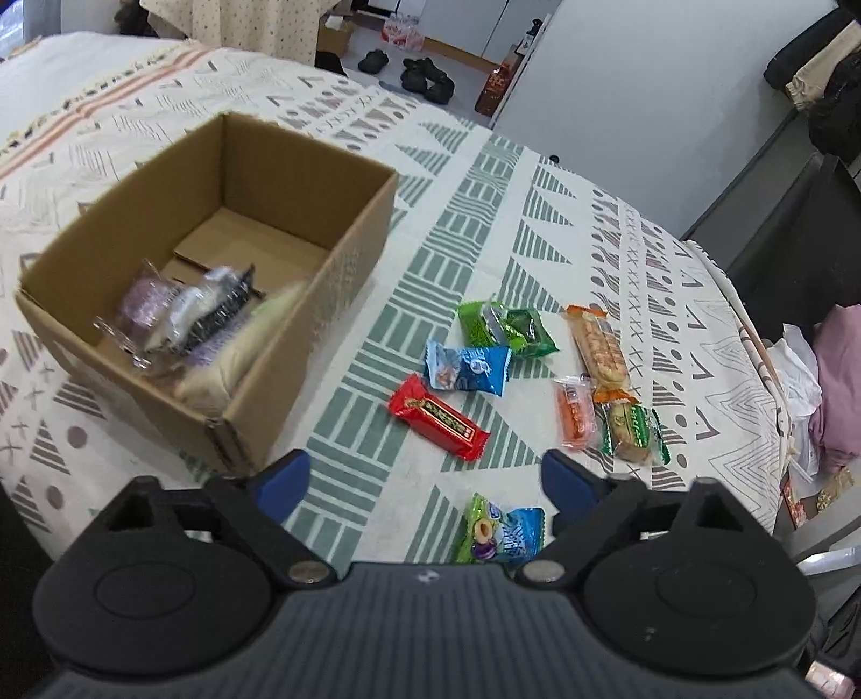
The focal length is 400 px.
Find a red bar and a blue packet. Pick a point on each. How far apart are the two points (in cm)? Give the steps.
Red bar: at (439, 420), depth ≈ 24.6 cm
Blue packet: at (465, 369), depth ≈ 26.5 cm
Difference across the image ≈ 3.6 cm
Depth difference = 26.5 - 24.6 = 1.9 cm
Total distance = √(difference across the image² + depth difference²) = √(3.6² + 1.9²) = 4.1 cm
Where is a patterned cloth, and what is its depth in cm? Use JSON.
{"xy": [474, 226], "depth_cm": 40.0}
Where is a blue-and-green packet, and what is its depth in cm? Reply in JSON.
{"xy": [500, 532], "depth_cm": 21.5}
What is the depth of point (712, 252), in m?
1.188
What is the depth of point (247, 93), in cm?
44.4
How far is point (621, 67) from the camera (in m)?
0.999
